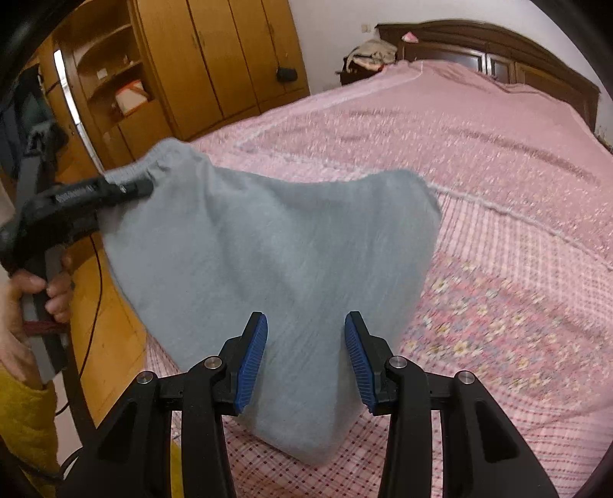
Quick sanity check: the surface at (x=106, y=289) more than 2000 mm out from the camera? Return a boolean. false
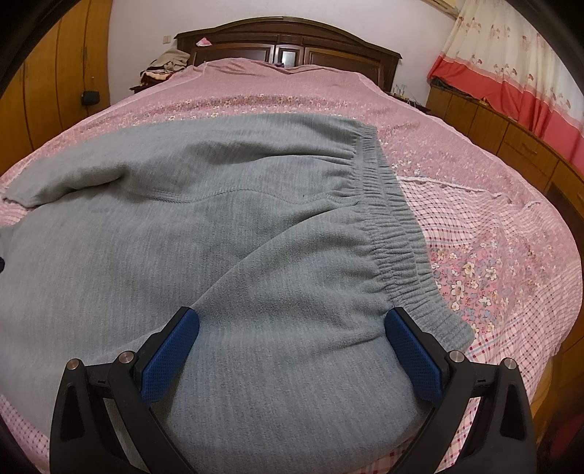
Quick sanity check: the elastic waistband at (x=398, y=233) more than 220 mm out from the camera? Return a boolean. false
